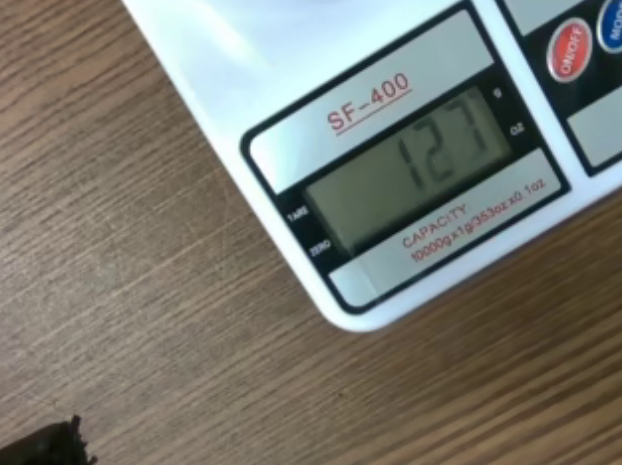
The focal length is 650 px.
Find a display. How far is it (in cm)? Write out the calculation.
Pixel: (394, 181)
Edges: (325, 224), (496, 119)
Span in pixels = √((496 - 325)² + (224 - 119)²) = 201 px
Real span ≈ 5.1 cm
Depth = focal length · real span / span in pixels = 650 · 5.1 / 201 = 16.5 cm
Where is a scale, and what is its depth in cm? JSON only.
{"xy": [434, 94], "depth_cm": 16.1}
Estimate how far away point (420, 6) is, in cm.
15.7
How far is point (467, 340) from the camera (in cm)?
18.8
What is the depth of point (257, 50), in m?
0.16
